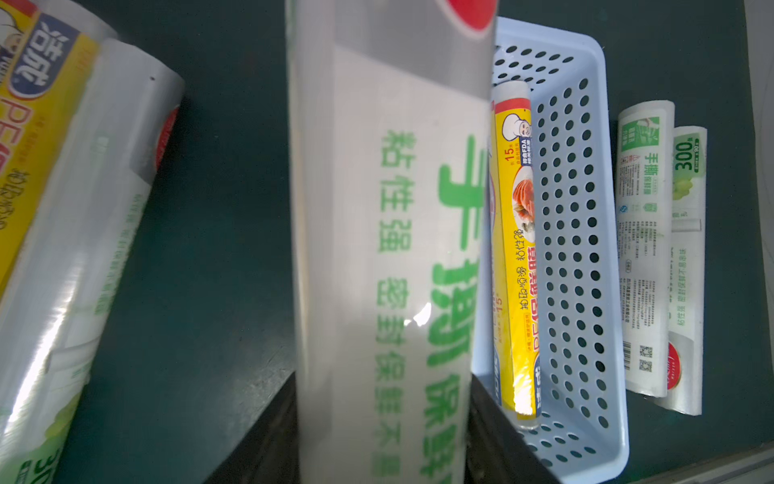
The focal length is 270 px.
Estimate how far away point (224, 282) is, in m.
0.228
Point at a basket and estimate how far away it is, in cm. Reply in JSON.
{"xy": [579, 442], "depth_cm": 23.8}
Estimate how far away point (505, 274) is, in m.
0.258
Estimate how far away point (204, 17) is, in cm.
23.2
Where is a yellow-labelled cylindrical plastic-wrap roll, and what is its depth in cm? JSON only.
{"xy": [512, 200], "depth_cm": 25.6}
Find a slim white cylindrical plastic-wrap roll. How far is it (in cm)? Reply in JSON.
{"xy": [646, 122], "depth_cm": 30.9}
